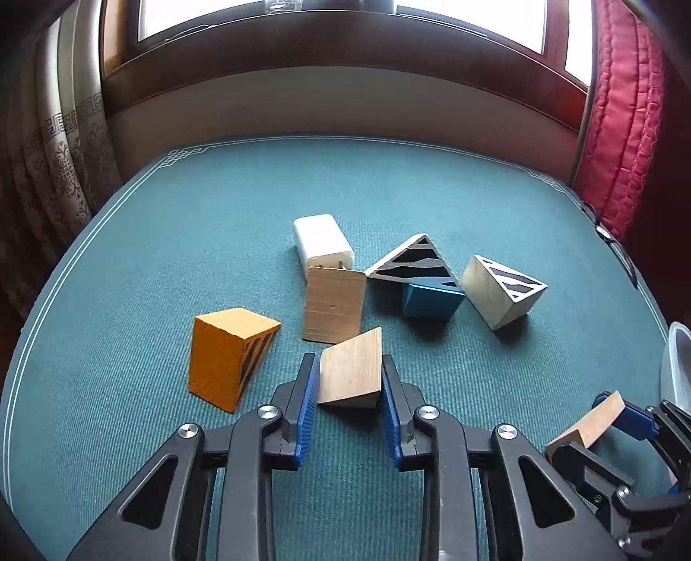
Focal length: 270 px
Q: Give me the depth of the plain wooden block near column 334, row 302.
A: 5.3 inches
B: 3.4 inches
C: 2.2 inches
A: A
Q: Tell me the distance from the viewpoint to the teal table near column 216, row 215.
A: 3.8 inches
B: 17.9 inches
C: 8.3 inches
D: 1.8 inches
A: C
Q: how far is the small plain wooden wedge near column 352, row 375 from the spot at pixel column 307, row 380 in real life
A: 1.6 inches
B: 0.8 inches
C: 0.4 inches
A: B
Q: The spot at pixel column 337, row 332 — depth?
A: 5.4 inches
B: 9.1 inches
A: A
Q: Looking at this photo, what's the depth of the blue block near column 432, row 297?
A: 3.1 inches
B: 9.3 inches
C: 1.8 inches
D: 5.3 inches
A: D
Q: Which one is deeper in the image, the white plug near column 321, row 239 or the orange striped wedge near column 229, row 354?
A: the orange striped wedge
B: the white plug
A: B
